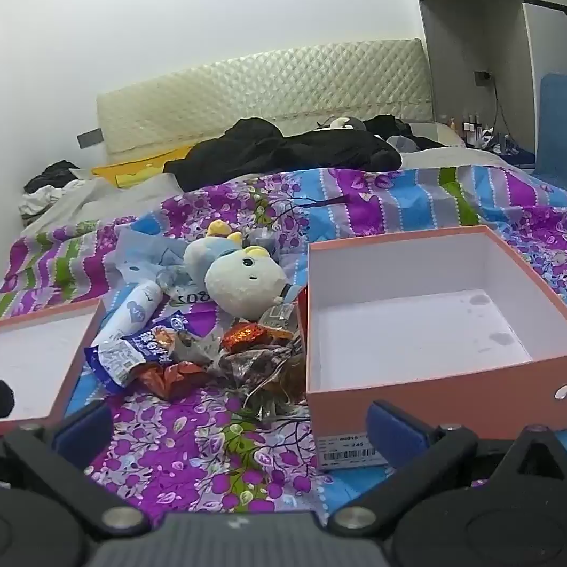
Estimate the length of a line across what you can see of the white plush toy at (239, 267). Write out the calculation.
Physical size ≈ 11.4 cm
Endpoints: (210, 297), (260, 246)
Size in the image = √((260 - 210)² + (297 - 246)²) = 71 px
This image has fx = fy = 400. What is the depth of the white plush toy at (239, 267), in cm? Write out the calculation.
Distance from the camera = focal length × physical size / size in the image = 400 × 11.4 / 71 = 64.2 cm
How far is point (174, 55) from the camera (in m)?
1.826
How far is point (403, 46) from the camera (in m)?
1.625
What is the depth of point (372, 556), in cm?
4.7
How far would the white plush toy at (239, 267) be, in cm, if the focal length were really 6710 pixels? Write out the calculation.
Distance from the camera = focal length × physical size / size in the image = 6710 × 11.4 / 71 = 1077.4 cm
